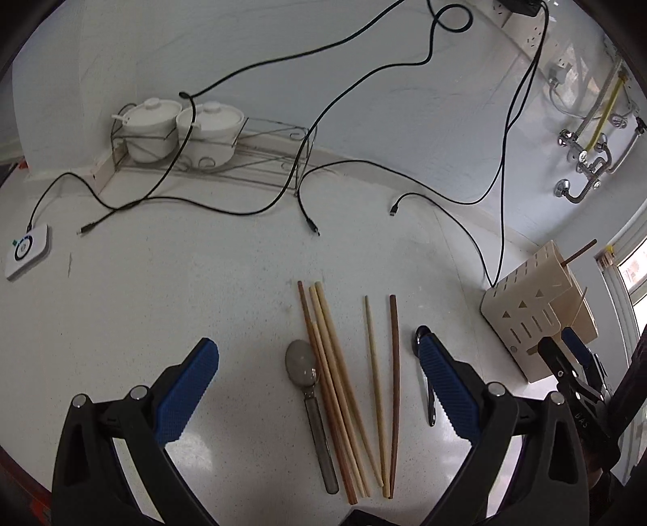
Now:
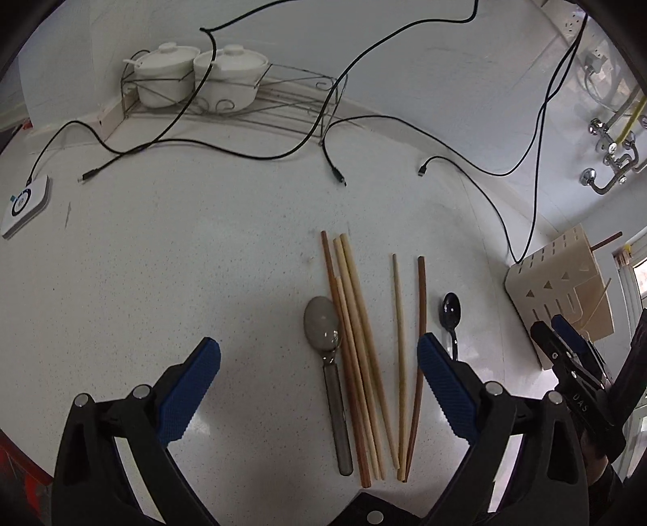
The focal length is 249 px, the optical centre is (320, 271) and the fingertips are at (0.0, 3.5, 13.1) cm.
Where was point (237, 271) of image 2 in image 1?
[225, 320]
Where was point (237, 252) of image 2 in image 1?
[224, 304]
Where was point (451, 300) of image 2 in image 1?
[422, 332]
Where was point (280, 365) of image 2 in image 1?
[267, 400]
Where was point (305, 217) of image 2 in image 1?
[282, 268]
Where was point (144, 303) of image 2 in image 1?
[145, 350]
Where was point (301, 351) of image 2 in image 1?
[284, 388]
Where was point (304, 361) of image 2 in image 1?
[288, 396]
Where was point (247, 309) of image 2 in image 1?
[235, 353]
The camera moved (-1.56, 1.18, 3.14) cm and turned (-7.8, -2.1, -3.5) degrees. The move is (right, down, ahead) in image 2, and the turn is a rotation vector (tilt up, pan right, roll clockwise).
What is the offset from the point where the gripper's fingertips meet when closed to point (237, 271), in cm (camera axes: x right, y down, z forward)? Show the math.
In image 1: (225, 320)
Lens distortion: small
Corrected for the turn = (225, 320) rotated by (7.8, 2.1, 3.5) degrees = (235, 280)
Shift in y = 280 - 271 = 9 px, too small to triangulate
Depth by eye ≈ 20.8 cm
Right of the camera ≈ -7.2 cm
Down from the camera ≈ 0.0 cm
Offset = (right, down, depth) - fingertips = (-7.2, 0.0, 20.8) - (0.0, 3.5, 13.1) = (-7.2, -3.5, 7.7) cm
Between the fingers? no
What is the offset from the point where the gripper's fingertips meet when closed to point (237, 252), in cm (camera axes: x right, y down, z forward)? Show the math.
In image 1: (224, 304)
Lens distortion: too large to triangulate
Depth by eye ≈ 21.5 cm
Right of the camera ≈ -7.5 cm
Down from the camera ≈ -1.7 cm
Offset = (right, down, depth) - fingertips = (-7.5, -1.7, 21.5) - (0.0, 3.5, 13.1) = (-7.5, -5.2, 8.4) cm
Between the fingers? no
